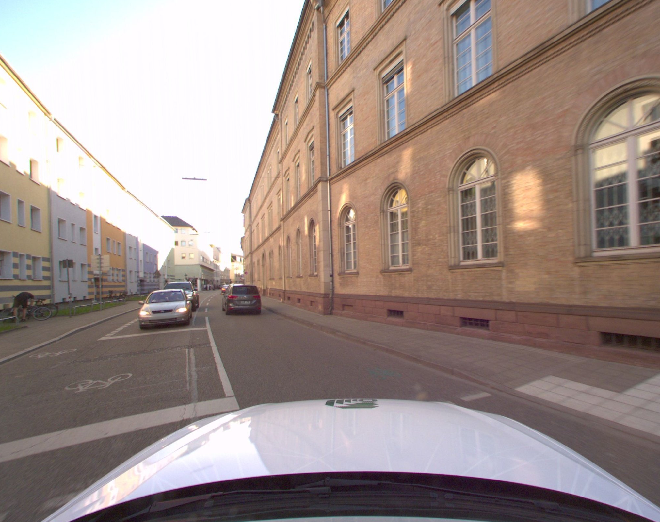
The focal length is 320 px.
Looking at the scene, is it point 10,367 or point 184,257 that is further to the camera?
point 184,257

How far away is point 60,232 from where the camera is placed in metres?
22.9

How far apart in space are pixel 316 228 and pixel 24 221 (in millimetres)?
15869

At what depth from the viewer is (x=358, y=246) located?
1221 centimetres

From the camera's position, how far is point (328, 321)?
11.8 metres

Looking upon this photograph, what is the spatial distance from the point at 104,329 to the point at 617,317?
51.4ft

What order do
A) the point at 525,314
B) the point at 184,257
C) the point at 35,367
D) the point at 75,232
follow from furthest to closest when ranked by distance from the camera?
the point at 184,257 > the point at 75,232 > the point at 35,367 > the point at 525,314

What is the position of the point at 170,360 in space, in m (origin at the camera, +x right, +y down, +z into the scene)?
(-3.34, 2.07, 6.77)

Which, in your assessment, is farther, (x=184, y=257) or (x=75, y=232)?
(x=184, y=257)

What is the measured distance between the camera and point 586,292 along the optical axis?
18.2 ft

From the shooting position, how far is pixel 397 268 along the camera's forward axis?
33.4 ft

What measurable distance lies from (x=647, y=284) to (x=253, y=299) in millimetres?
14346

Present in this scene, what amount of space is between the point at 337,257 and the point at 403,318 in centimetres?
487

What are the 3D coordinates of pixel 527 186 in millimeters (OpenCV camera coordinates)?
(4170, -1534, 6542)

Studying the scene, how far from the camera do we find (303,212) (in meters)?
17.6

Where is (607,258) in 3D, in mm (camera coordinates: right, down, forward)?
(4824, -46, 5235)

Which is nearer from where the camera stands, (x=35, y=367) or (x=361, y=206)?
(x=35, y=367)

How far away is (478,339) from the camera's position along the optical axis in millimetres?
7080

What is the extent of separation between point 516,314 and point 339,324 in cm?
573

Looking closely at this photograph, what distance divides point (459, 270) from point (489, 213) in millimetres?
1532

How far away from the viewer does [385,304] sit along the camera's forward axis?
10622mm

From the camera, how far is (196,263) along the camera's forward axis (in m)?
77.9

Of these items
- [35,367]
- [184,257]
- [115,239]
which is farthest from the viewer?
[184,257]
